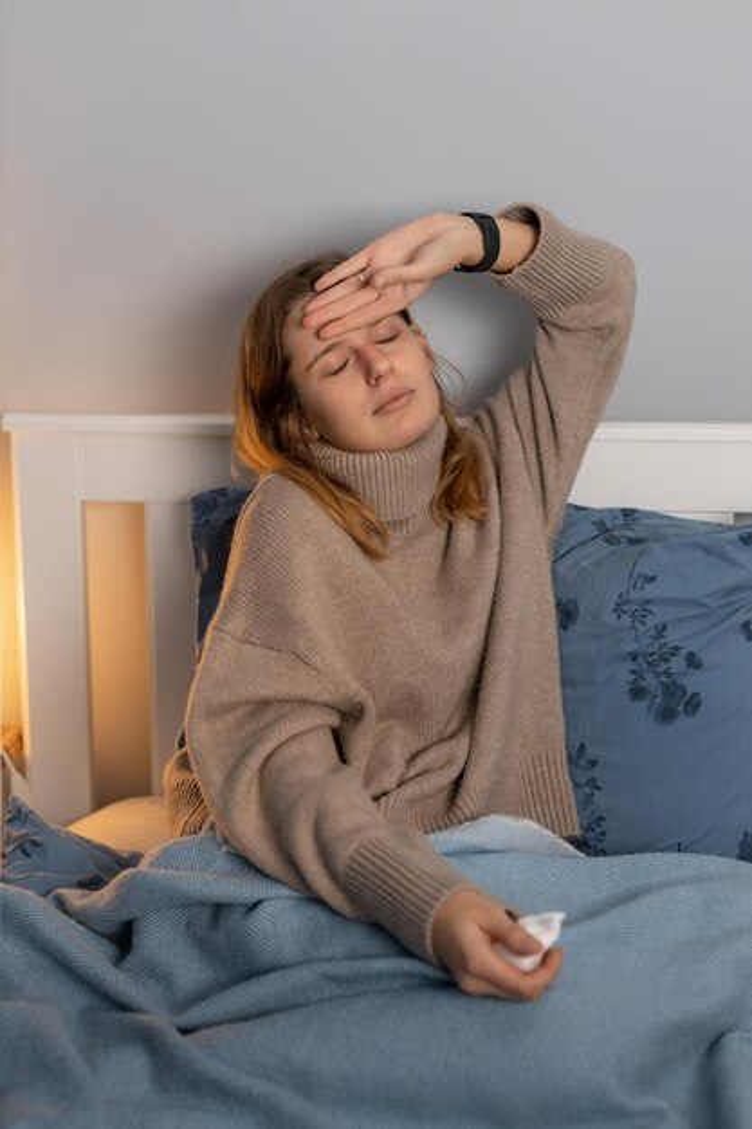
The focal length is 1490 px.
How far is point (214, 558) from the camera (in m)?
1.611
